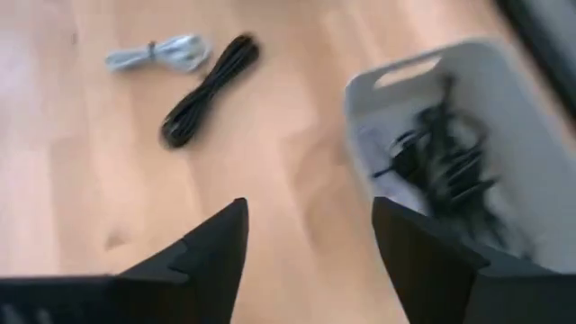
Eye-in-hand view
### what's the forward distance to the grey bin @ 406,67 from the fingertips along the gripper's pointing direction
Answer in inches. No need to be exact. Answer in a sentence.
Projected onto the approach axis, the distance from the fingertips to the grey bin @ 406,67 comes to 6 inches.

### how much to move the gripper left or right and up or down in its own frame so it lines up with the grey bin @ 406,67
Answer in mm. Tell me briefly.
Move 85 millimeters right and 45 millimeters up.

